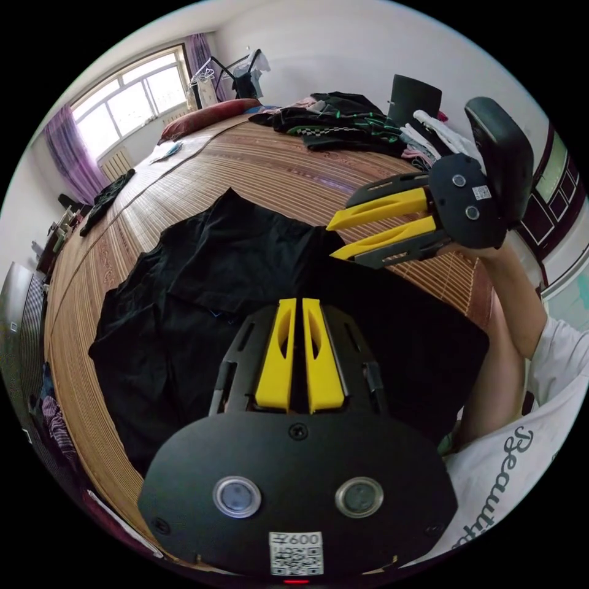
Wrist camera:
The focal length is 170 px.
How far does the camera sit from the spot at 428,389?
A. 371 millimetres B. 195 millimetres C. 705 millimetres D. 103 millimetres
B
Is the spot at 245,294 out past 460 millimetres from the camera?
A. Yes B. No
B
How far away does the spot at 449,280 sit from the point where this was shot?
A. 128 millimetres B. 542 millimetres C. 263 millimetres D. 1114 millimetres
C
Report the point-to-point distance between the spot at 160,290 and the spot at 284,213.
A. 479 millimetres B. 302 millimetres
B
